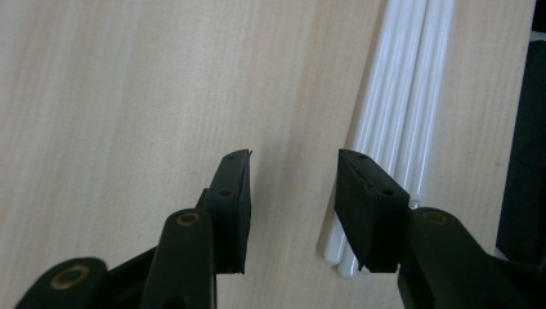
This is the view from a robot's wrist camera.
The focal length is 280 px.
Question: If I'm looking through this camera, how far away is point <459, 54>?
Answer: 14.0 cm

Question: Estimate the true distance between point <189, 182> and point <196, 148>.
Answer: 1.6 cm

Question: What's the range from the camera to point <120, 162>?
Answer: 13.0 cm

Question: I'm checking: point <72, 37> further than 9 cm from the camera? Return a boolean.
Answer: true

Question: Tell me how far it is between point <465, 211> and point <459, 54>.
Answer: 7.9 cm

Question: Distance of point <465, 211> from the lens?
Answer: 13.6 cm

